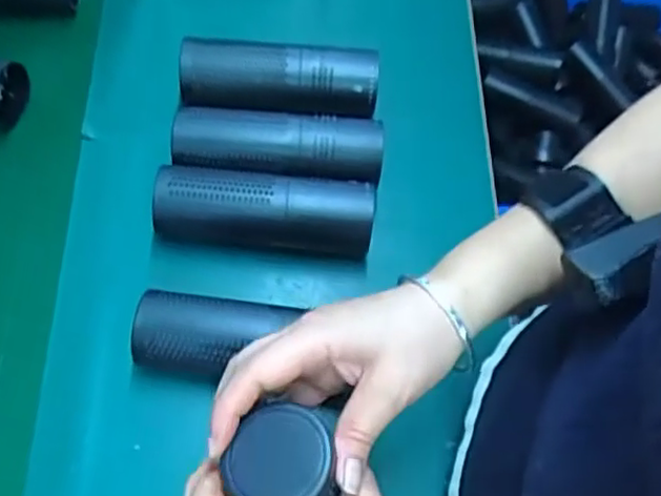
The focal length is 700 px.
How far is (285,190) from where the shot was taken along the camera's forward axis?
521mm

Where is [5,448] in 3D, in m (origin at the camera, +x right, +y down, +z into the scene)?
(-0.331, 0.204, 0.718)

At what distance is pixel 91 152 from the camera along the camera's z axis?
587 mm

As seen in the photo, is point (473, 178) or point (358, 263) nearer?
point (358, 263)

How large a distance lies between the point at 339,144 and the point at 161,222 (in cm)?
15.0

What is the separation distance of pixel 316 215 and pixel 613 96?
886 mm

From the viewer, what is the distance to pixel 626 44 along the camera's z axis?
126.6 centimetres

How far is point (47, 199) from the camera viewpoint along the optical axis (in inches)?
25.25

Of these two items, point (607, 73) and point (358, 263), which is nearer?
point (358, 263)

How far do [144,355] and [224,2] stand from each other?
36.7 centimetres

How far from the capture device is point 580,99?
1200mm

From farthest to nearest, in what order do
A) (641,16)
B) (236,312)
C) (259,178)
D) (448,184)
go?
(641,16), (448,184), (259,178), (236,312)

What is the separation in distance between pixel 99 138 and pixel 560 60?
866 mm

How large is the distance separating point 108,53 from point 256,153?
0.194 metres

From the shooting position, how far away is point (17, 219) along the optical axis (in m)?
0.643

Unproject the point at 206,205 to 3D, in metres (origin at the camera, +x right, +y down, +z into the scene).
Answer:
(-0.091, -0.031, 0.516)

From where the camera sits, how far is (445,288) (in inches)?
13.98

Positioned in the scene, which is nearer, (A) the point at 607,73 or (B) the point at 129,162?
(B) the point at 129,162

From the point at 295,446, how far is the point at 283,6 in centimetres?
48.0

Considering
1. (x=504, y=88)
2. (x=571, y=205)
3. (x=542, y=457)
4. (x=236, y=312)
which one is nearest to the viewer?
(x=542, y=457)

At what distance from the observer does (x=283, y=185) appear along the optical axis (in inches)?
20.63

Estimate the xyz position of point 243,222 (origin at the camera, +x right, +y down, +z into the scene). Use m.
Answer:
(-0.065, -0.019, 0.525)

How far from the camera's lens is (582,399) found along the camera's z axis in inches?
11.94
